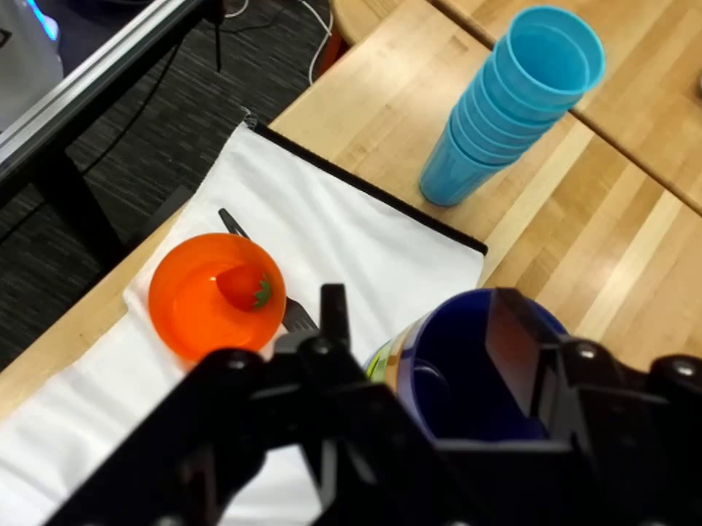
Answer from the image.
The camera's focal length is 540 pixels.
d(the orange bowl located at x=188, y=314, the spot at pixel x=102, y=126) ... 1272mm.
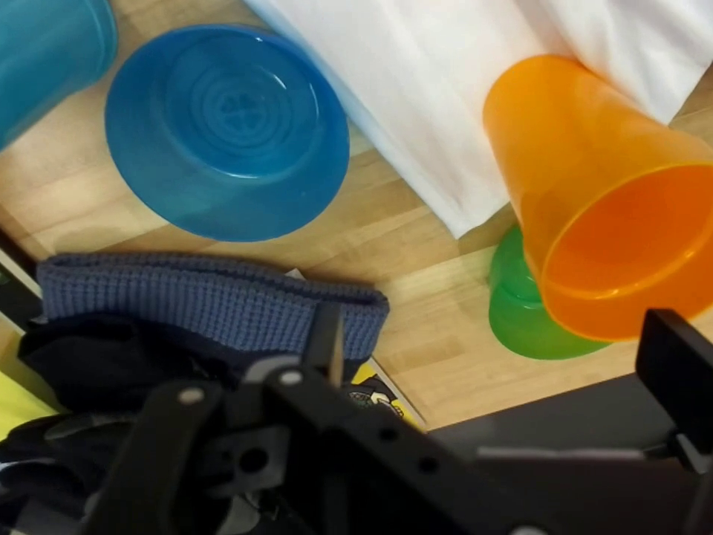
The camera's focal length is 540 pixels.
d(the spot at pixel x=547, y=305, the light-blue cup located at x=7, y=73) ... 222mm.
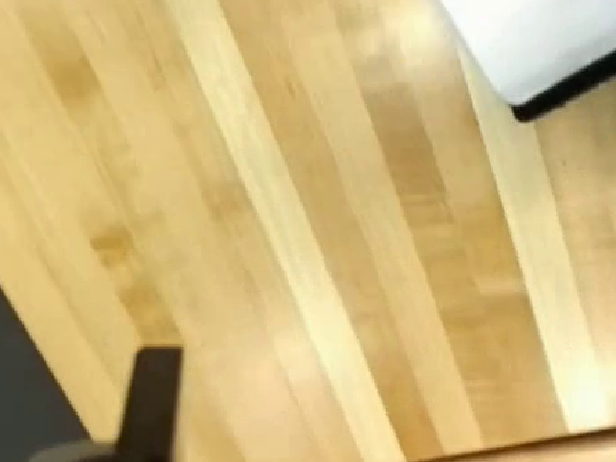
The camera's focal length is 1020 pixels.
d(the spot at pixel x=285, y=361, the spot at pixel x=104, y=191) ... 155mm.
